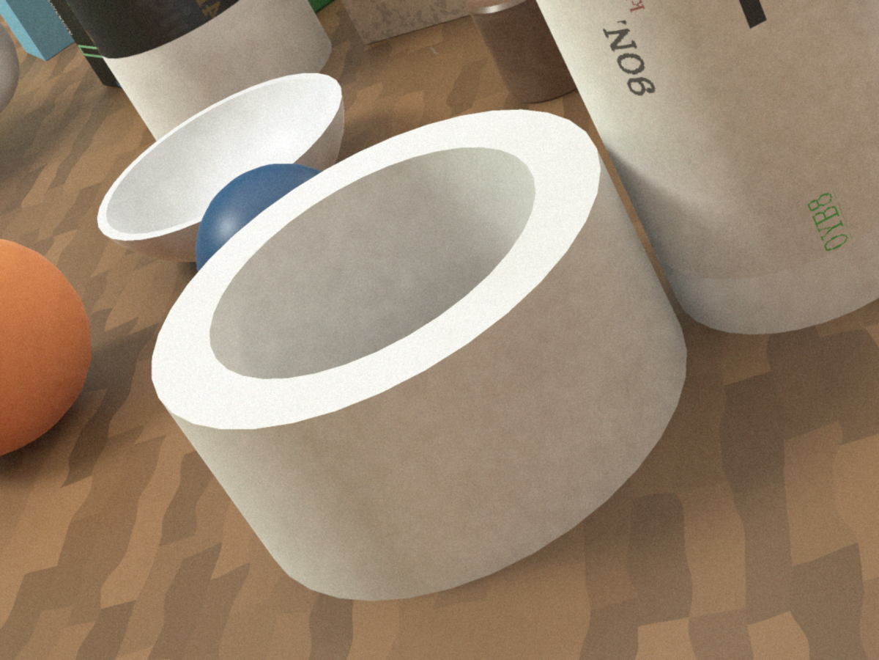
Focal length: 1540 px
the roll of tape at <448, 400> est. width ... 0.099 m.
larger camera distance the roll of tape at <448, 400> or the bowl at <218, 158> ... The bowl.
